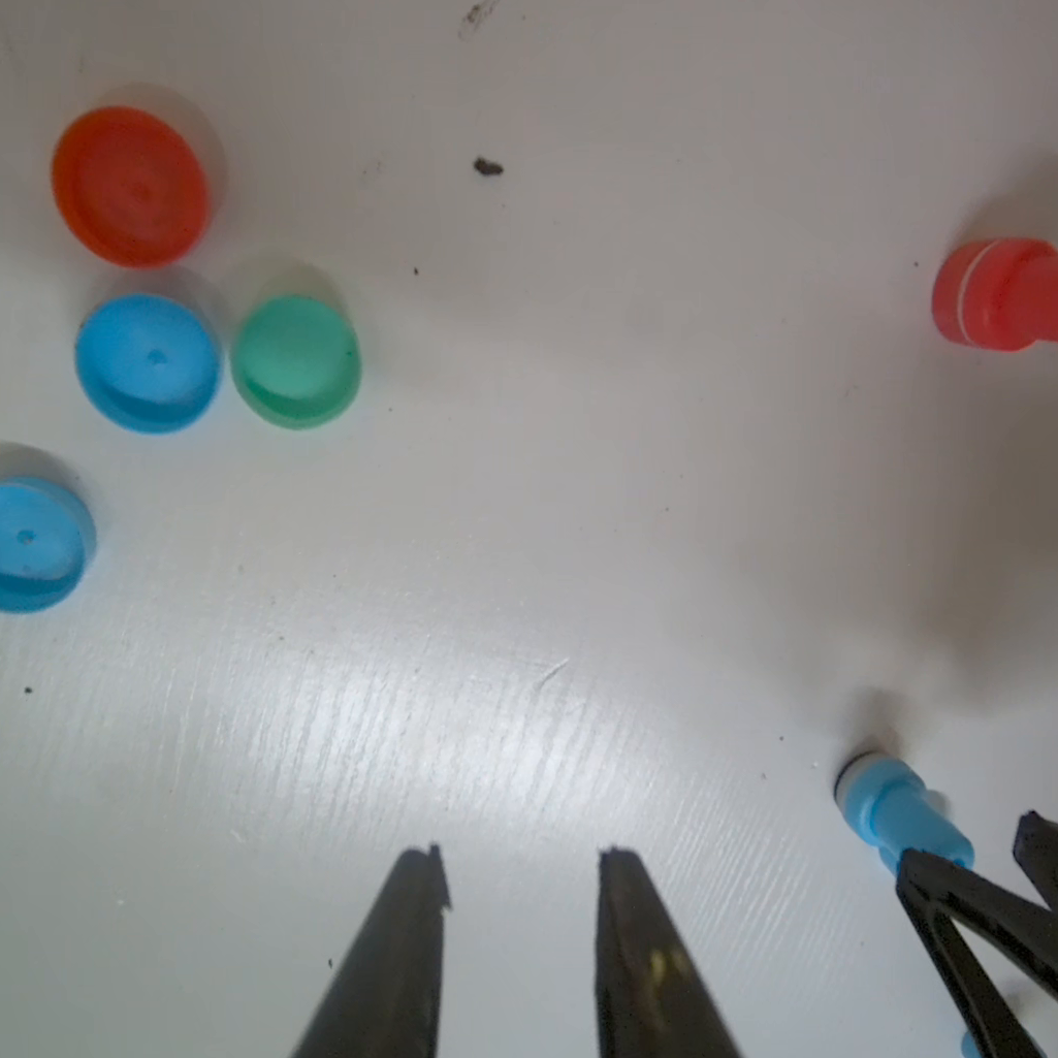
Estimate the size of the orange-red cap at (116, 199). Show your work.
Real span ≈ 2.7 cm
Endpoints: (78, 238), (180, 136)
Span in the image = sqrt((180 - 78)^2 + (238 - 136)^2) = 144 px
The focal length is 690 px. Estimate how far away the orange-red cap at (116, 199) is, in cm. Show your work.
Distance from the camera = focal length * real span / span in the image = 690 * 2.7 / 144 = 12.9 cm
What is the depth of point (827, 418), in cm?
18.8
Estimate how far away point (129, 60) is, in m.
0.131
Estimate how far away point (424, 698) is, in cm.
18.0
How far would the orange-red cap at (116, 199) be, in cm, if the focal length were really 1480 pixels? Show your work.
Distance from the camera = focal length * real span / span in the image = 1480 * 2.7 / 144 = 27.8 cm
